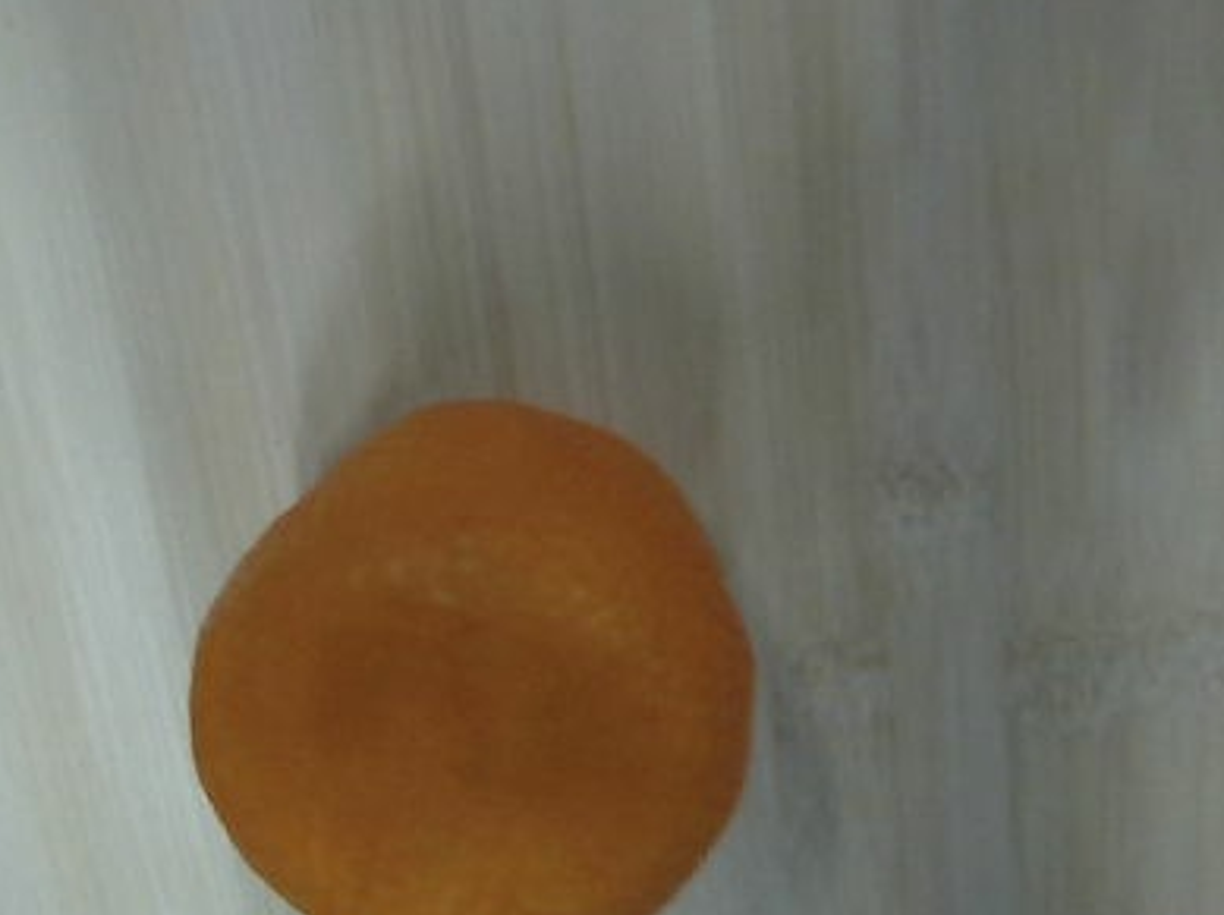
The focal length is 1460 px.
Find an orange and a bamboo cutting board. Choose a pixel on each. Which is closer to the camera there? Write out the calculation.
Orange: pixel (476, 661), depth ≈ 16.8 cm
Bamboo cutting board: pixel (803, 86), depth ≈ 21.0 cm
Compare the depths: 16.8 < 21.0
Answer: orange
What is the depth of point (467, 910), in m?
0.171
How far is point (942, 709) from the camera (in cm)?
24.0
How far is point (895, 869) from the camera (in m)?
0.250
